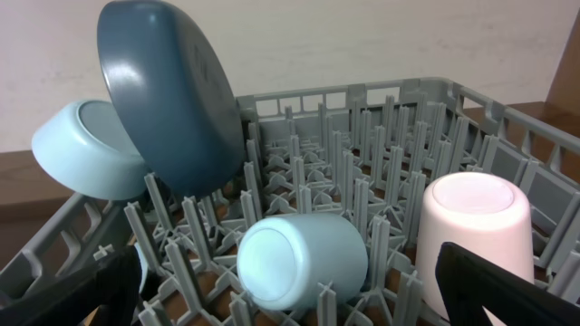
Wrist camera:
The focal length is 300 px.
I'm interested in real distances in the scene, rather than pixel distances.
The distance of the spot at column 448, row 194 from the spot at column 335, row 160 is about 20.2 cm.
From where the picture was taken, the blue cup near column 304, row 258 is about 18.1 cm away.
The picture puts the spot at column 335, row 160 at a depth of 38.7 cm.
